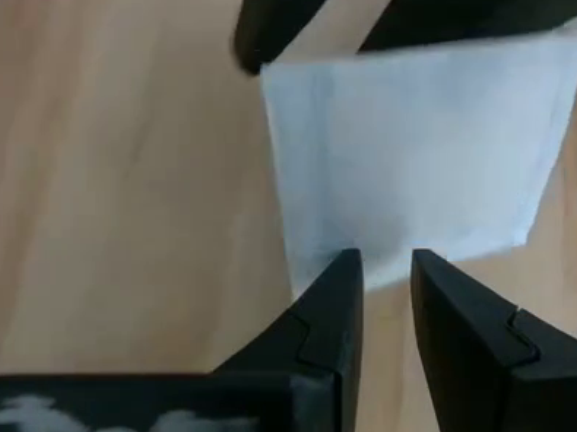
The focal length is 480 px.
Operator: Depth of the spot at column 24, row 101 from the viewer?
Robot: 12.0 centimeters
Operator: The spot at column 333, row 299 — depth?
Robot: 7.9 centimeters
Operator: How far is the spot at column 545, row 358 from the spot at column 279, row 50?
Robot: 6.4 centimeters
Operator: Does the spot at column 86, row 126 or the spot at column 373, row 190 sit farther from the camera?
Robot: The spot at column 86, row 126
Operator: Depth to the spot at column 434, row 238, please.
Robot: 11.1 centimeters
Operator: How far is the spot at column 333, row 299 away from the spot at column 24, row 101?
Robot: 9.0 centimeters
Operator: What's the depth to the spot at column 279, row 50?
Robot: 8.4 centimeters
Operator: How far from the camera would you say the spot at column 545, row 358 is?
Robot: 5.7 centimeters
